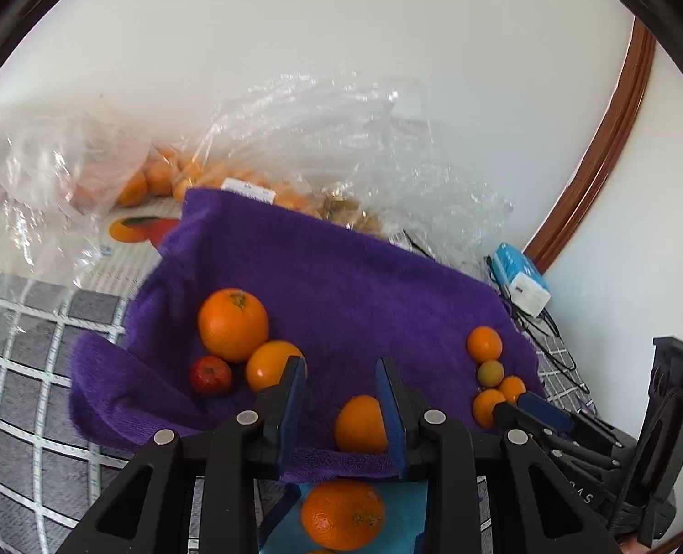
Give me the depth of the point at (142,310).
Looks like 115 millimetres.
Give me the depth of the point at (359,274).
Looks like 271 millimetres.
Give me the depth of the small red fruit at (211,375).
Looks like 125 millimetres.
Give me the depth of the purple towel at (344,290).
Looks like 246 millimetres.
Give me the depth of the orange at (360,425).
Looks like 128 millimetres.
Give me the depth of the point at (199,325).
Looks like 140 millimetres.
